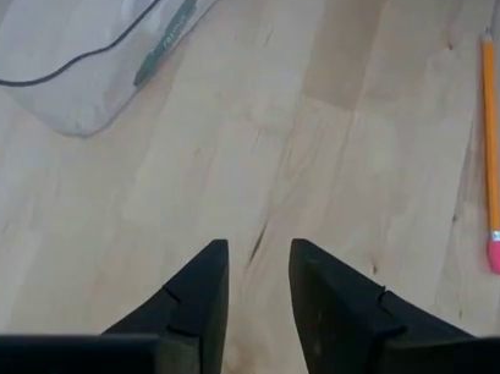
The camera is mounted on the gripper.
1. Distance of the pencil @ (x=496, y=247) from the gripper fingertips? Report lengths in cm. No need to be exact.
26cm
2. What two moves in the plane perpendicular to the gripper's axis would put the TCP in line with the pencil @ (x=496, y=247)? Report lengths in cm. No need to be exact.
19cm right / 8cm down
